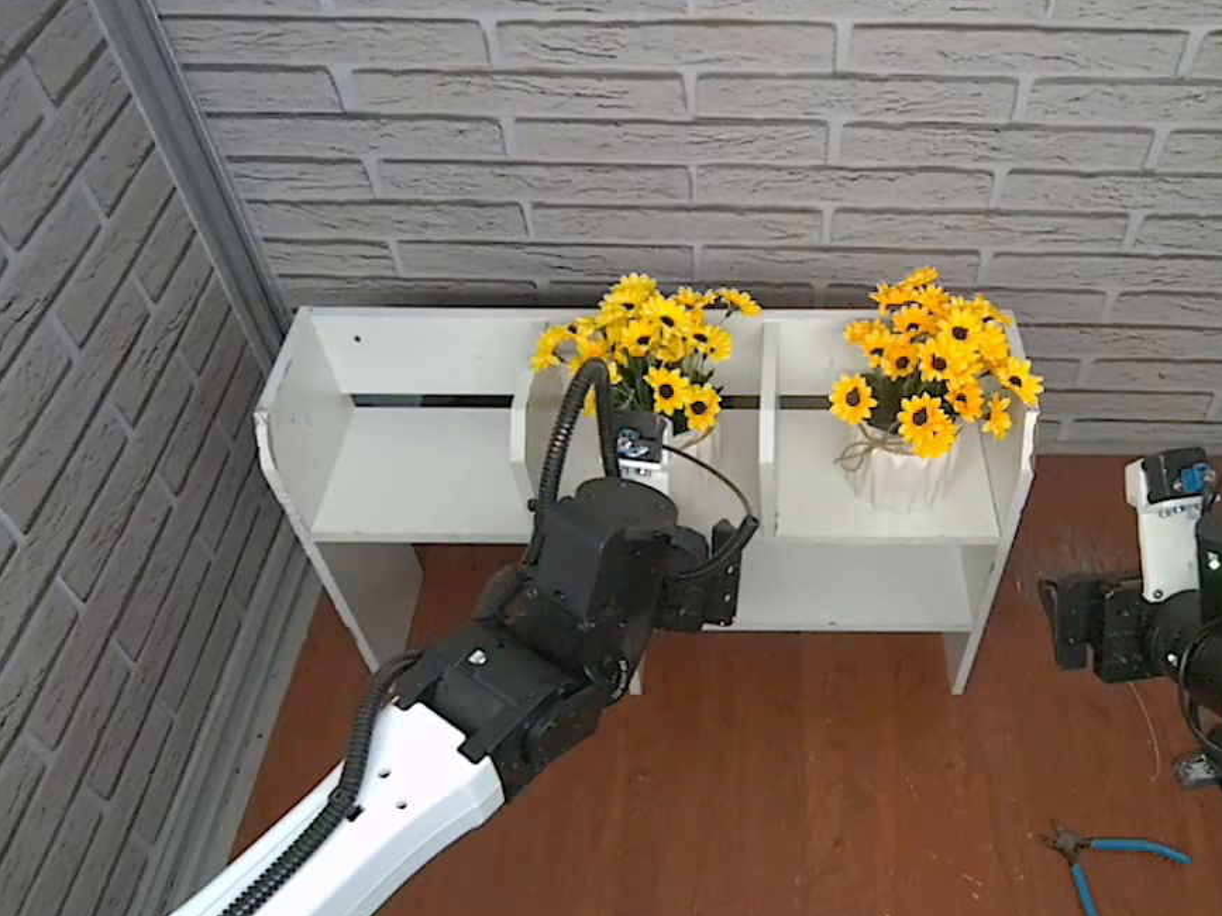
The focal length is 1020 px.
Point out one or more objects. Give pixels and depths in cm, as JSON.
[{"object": "blue handled pliers", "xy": [1074, 849], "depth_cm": 91.7}]
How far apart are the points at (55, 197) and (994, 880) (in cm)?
95.4
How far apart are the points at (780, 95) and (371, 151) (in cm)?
40.4
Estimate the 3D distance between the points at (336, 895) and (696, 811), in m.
0.53
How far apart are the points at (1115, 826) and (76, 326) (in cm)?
98.6
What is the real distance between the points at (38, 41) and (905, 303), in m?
0.69
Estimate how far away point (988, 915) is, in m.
0.89
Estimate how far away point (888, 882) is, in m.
0.90
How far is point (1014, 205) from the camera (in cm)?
103.3
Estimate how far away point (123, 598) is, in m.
0.89
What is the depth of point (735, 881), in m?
0.91
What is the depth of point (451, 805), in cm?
47.9
